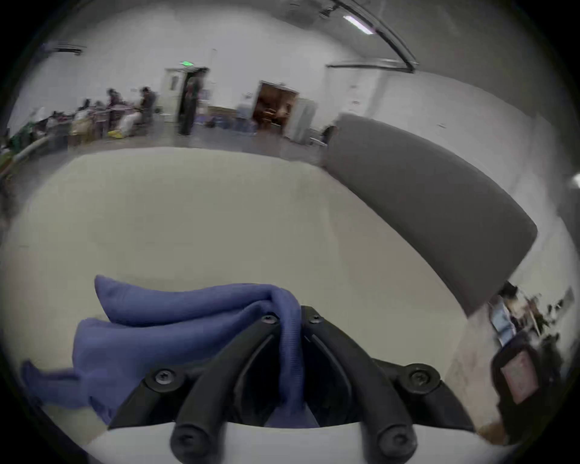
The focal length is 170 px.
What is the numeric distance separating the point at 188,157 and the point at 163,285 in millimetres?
792

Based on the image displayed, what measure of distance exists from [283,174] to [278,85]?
6.701 meters

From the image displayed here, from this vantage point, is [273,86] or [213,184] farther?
[273,86]

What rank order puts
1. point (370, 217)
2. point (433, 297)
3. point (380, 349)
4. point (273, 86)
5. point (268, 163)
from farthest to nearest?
point (273, 86) > point (268, 163) > point (370, 217) > point (433, 297) > point (380, 349)

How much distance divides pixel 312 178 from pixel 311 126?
21.582 ft

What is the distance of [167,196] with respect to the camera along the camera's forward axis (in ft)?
1.524

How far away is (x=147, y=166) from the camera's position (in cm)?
58.2

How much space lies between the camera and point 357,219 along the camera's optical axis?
2.451 ft

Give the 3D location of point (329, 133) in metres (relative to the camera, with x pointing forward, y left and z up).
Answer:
(4.710, -1.217, 3.090)

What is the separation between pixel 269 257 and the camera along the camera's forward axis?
408 mm

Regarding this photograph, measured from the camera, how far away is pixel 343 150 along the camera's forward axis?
3.601ft

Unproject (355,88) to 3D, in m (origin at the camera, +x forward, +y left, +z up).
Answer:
(5.712, -3.013, 6.665)

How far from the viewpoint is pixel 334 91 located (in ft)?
18.860

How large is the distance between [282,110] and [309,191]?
23.619 ft

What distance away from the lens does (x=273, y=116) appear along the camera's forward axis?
6188mm

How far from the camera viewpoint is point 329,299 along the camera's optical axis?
0.359 m

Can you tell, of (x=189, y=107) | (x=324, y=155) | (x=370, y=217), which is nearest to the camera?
(x=370, y=217)

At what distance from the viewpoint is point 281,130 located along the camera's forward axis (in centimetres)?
665.3

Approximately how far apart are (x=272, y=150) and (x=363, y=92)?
567.9 centimetres

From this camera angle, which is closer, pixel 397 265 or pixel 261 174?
pixel 397 265

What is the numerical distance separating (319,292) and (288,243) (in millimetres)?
165

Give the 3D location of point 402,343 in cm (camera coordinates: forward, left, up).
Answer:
(30.0, -27.1, -26.9)

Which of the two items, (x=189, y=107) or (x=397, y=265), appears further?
(x=189, y=107)
